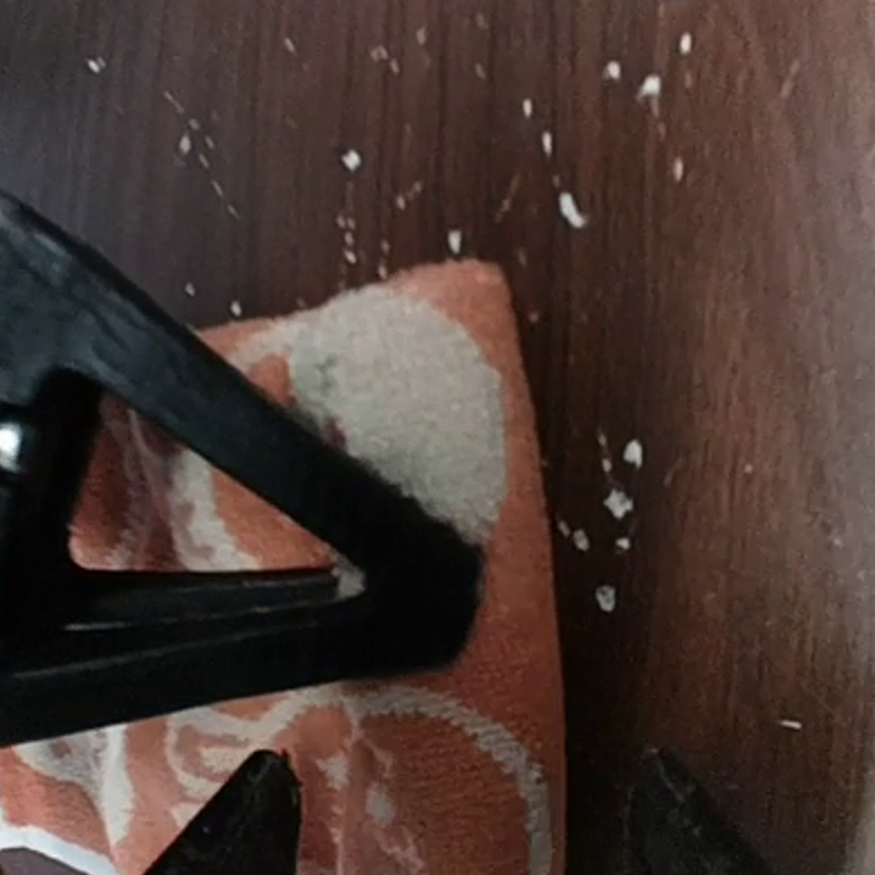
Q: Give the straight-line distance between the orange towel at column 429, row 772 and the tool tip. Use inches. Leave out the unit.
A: 0.2
